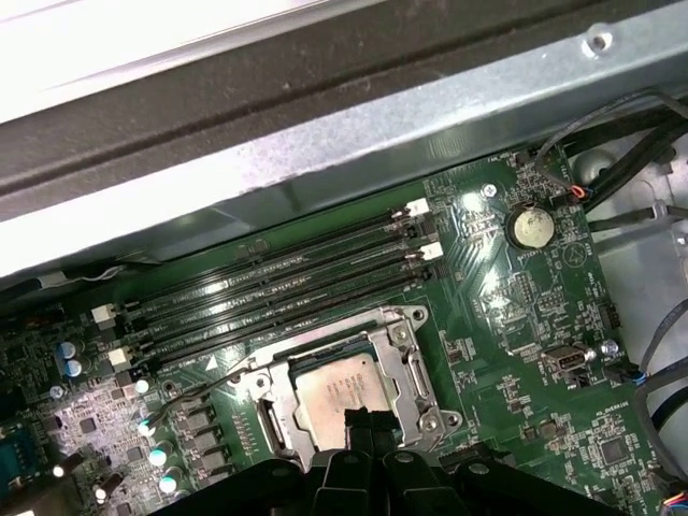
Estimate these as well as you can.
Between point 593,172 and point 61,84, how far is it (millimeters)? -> Close to 275 mm.
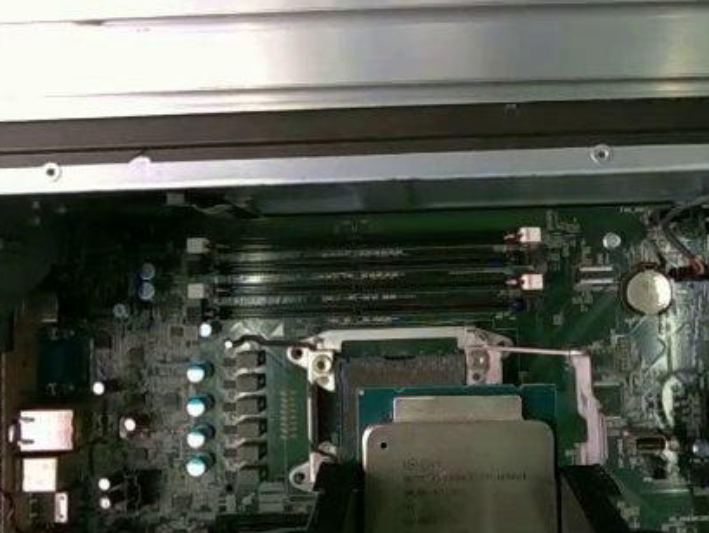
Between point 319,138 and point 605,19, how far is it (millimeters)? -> Close to 229 mm.
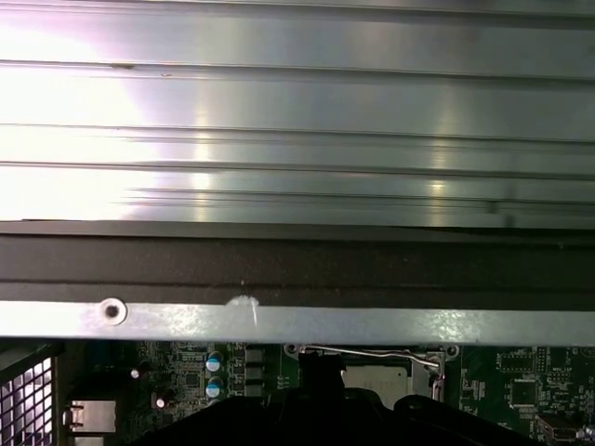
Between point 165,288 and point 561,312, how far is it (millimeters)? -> Close to 74 mm.
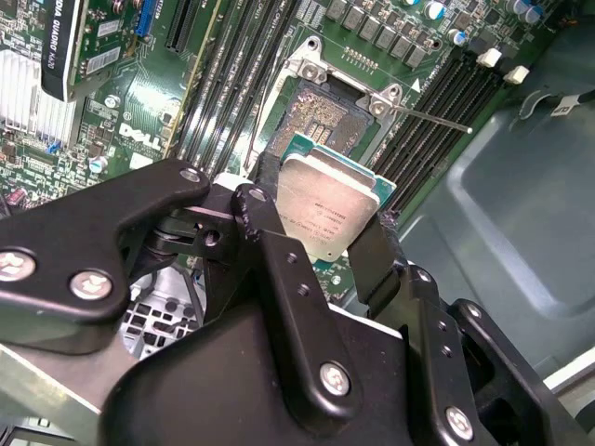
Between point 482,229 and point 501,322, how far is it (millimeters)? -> Close to 55 mm.
